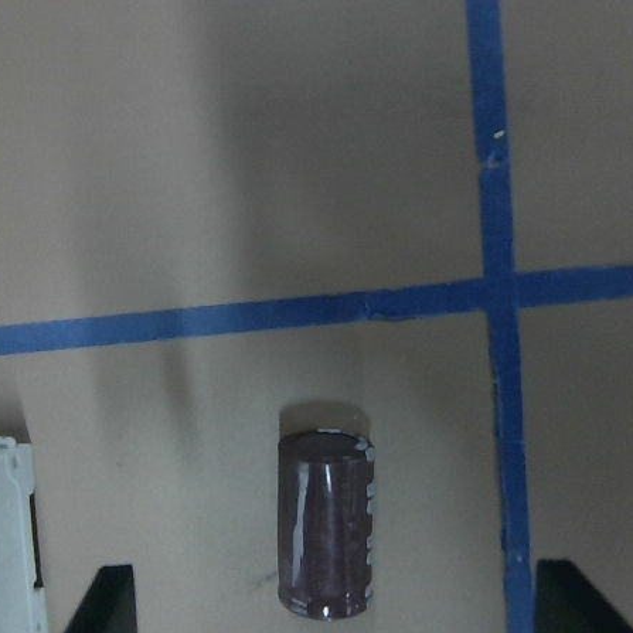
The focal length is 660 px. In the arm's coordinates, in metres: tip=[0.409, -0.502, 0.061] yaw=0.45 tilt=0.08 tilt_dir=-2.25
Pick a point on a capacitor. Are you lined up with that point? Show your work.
Capacitor: pixel (326, 466)
Where the gripper would land: (329, 517)
Offset right in the picture ≈ -0.001 m
Offset up in the picture ≈ 0.016 m
Picture right, in the arm's axes = (cos(yaw), sin(yaw)) = (cos(0.45), sin(0.45)) = (0.900, 0.435)
Picture up, in the arm's axes = (-sin(yaw), cos(yaw)) = (-0.435, 0.900)
Move = offset right × picture right + offset up × picture up = -0.001 × (0.900, 0.435) + 0.016 × (-0.435, 0.900) = (-0.008, 0.014) m
Target = tip + move = (0.409, -0.502) + (-0.008, 0.014) = (0.401, -0.488) m
Distance to move = √((-0.008)² + 0.014²) = 0.016 m
Lined up (within 0.02 m)? 0.016 < 0.02, so yes
